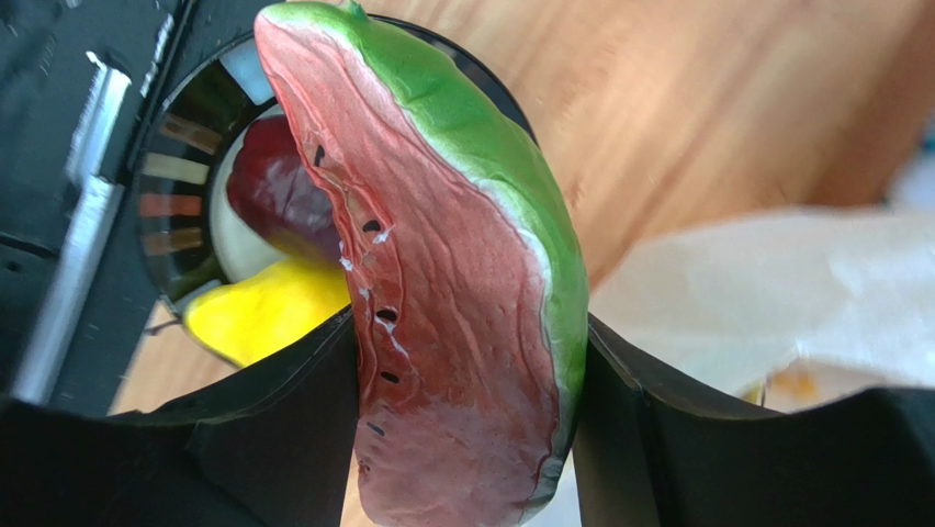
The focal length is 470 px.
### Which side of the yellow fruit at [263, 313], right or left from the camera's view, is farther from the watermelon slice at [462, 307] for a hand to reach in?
left

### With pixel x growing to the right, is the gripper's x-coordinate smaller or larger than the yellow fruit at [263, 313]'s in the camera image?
larger

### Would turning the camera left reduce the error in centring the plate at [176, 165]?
yes

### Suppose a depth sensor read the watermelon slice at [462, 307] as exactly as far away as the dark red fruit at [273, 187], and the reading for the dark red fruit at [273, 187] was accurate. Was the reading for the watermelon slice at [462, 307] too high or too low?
too high

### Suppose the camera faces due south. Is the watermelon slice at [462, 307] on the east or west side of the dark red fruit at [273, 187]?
west

